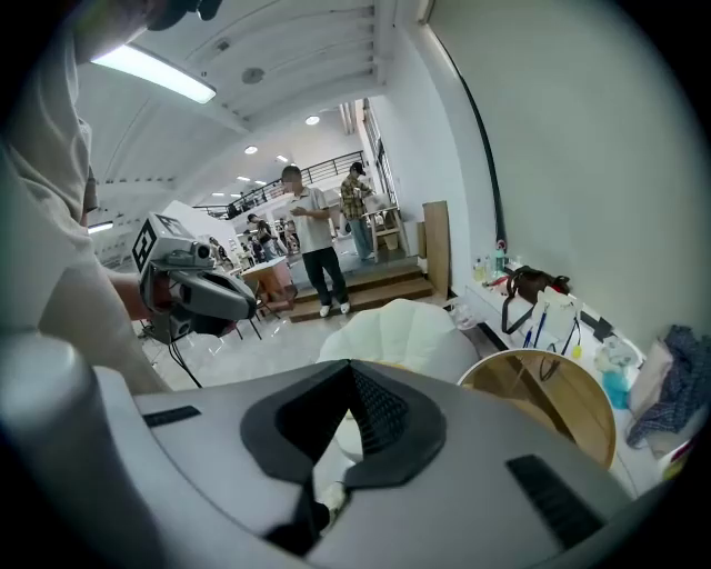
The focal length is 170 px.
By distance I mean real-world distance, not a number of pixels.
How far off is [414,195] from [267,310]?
2.793 metres

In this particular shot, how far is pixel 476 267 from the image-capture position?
1105 mm

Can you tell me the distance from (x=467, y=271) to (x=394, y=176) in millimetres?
2409

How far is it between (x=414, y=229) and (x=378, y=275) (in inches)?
33.43

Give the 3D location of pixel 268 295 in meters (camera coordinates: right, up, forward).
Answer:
(-1.312, -0.244, 2.418)

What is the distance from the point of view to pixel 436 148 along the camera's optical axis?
1131 millimetres

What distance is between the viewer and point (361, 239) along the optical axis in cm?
286.0

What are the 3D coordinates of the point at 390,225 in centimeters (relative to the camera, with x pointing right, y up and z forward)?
(64.2, 94.4, 281.3)

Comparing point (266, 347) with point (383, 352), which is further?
point (266, 347)

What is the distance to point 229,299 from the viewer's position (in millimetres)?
155

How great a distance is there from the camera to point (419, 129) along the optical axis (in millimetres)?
1251

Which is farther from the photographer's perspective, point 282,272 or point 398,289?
point 282,272

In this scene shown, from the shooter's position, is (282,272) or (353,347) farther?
(282,272)

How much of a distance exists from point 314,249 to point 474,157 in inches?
61.04

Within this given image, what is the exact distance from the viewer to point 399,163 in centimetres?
229.6

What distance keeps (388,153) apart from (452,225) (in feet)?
7.674

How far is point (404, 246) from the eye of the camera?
2400mm

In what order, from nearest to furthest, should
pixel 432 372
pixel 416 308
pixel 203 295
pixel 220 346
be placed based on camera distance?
pixel 203 295 → pixel 432 372 → pixel 416 308 → pixel 220 346

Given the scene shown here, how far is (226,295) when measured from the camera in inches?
6.08

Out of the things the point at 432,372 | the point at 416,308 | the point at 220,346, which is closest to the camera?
the point at 432,372

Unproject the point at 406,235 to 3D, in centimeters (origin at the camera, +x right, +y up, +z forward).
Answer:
(76.2, 64.3, 234.0)

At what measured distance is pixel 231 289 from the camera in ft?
0.617

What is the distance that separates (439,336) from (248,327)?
101.27 inches
